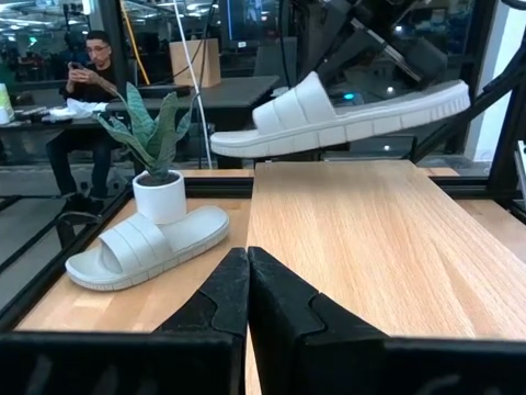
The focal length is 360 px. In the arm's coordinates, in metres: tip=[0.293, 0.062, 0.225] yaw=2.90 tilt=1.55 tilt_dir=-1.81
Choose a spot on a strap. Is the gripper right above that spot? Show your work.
Strap: pixel (135, 240)
Going straight down, the gripper lands: below the image
Gap right in the image ~ -0.136 m
Gap up in the image ~ 0.350 m
Image right, in the arm's axes = (cos(yaw), sin(yaw)) = (cos(2.90), sin(2.90)) = (-0.971, 0.239)
Image up, in the arm's axes = (-sin(yaw), cos(yaw)) = (-0.239, -0.971)
Move = gap right * image right + gap up * image up = -0.136 * (-0.971, 0.239) + 0.350 * (-0.239, -0.971) = (0.048, -0.372) m
Goal = tip + move = (0.293, 0.062) + (0.048, -0.372) = (0.341, -0.310) m
Length of the move = sqrt(0.048**2 + (-0.372)**2) = 0.375 m
Lined up (within 0.02 m)? 0.375 >= 0.02, so no
